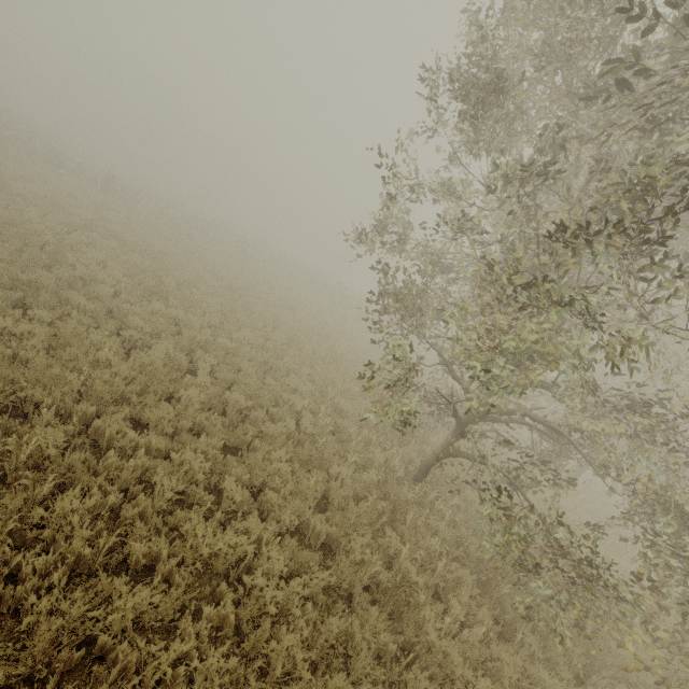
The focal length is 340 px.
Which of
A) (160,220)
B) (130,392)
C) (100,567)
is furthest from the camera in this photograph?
(160,220)

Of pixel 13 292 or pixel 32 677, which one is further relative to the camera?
pixel 13 292

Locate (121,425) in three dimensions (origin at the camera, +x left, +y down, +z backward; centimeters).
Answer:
(368, 134, -567)

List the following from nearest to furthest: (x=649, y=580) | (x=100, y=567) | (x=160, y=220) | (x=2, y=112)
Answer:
(x=100, y=567) → (x=649, y=580) → (x=160, y=220) → (x=2, y=112)

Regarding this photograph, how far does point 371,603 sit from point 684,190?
637cm

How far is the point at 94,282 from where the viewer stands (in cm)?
1012

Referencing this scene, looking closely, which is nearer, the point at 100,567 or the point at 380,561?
the point at 100,567

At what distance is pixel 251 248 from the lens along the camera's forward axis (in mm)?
29578

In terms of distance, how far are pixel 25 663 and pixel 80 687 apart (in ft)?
1.74

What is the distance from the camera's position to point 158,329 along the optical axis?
9570 millimetres

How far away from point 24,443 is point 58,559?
62.7 inches

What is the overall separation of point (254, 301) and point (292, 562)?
1510 cm

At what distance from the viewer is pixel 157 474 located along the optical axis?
17.6 ft

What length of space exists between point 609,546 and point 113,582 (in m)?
14.6

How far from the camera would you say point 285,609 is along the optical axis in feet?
15.1

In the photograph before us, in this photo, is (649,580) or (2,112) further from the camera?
(2,112)

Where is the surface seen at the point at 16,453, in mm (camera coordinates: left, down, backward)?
(4018, 1339, -4223)

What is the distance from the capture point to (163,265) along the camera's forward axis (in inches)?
589

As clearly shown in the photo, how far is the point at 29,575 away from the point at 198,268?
16.6 metres

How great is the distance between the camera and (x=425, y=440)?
12.0 meters

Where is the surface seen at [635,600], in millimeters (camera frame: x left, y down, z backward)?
(-4187, 3676, -4953)

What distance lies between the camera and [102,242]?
1366cm
